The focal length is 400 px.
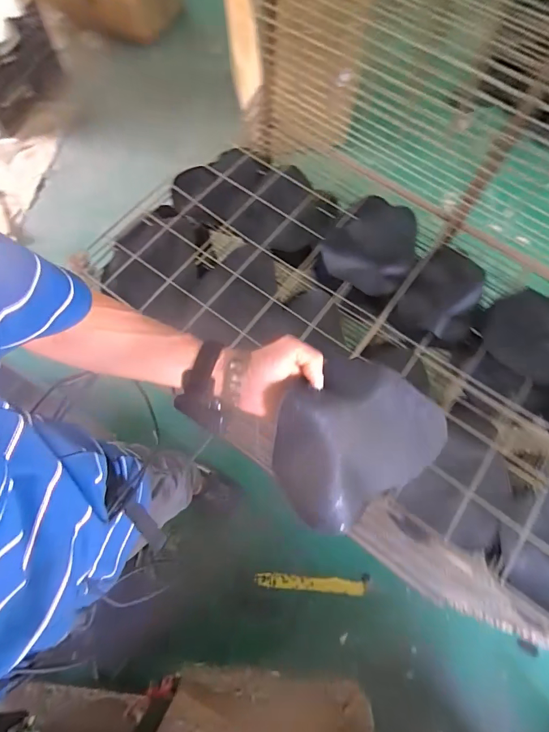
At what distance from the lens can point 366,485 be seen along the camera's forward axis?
18.72 inches

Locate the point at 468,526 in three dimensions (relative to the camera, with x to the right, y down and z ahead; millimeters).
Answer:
(341, 282, 708)

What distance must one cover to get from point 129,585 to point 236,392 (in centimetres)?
121.5

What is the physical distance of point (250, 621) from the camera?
1.31 m

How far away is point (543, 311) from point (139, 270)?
864 mm

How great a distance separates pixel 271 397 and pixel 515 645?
1512mm

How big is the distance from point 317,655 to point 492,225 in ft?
4.44

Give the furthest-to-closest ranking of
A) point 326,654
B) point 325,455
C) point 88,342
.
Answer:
point 326,654, point 325,455, point 88,342

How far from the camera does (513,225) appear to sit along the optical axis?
91.7cm

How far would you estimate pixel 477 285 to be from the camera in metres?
0.87

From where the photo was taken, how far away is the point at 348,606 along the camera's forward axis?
4.314 feet

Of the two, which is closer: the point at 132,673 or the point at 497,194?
the point at 497,194

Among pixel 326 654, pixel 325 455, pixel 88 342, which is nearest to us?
pixel 88 342

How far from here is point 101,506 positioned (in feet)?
1.42

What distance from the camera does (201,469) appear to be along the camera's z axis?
1.38 meters

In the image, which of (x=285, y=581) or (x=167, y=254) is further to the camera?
(x=285, y=581)

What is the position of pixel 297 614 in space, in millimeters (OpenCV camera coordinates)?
(74, 800, 1316)

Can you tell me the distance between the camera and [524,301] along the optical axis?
0.85 meters

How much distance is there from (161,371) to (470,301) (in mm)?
696

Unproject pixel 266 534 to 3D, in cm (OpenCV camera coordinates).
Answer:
(-2.7, 58.5, 141.4)

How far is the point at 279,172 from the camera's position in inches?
38.10

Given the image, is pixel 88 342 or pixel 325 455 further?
pixel 325 455

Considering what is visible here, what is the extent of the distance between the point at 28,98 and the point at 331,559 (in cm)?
270.4
